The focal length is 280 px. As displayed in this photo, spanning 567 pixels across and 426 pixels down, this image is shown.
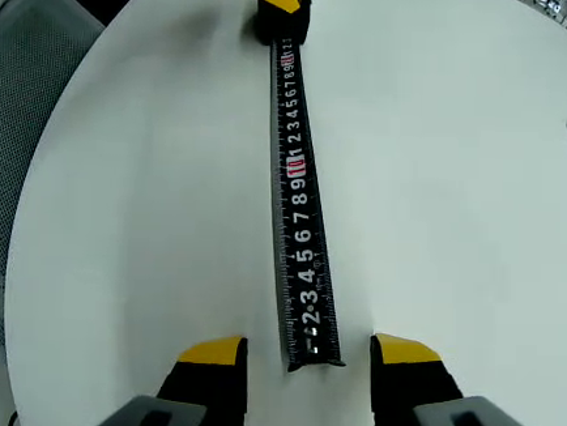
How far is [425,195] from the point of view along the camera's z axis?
0.16 m

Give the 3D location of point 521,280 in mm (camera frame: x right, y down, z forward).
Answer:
(158, 47, 130)

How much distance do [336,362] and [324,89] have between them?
0.586ft

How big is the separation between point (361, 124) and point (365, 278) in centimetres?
10.3

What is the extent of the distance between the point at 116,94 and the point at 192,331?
0.691 ft

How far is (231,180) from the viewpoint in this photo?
0.16 m

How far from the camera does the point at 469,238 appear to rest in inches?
5.66

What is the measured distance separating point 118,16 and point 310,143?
0.39 m

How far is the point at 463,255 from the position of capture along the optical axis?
0.14 m

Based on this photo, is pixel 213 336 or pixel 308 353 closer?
pixel 308 353

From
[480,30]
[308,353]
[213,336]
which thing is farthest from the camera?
[480,30]

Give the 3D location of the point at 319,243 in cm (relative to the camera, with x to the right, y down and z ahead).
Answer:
(1.7, 1.5, 13.1)

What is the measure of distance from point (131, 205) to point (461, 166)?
0.23m

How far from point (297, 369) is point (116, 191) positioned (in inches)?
6.20

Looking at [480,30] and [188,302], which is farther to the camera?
[480,30]

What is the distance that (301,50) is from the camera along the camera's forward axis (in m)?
0.21

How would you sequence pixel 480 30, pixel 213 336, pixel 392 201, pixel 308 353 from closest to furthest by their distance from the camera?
pixel 308 353, pixel 213 336, pixel 392 201, pixel 480 30

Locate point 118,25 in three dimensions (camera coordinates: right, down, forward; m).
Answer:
(-0.238, -0.253, 0.265)

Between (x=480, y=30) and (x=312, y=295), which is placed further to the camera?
(x=480, y=30)

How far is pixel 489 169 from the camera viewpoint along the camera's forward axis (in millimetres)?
161

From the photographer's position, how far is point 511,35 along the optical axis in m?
0.25

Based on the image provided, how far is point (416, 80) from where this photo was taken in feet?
0.64

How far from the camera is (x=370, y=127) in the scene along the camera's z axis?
17.5 centimetres
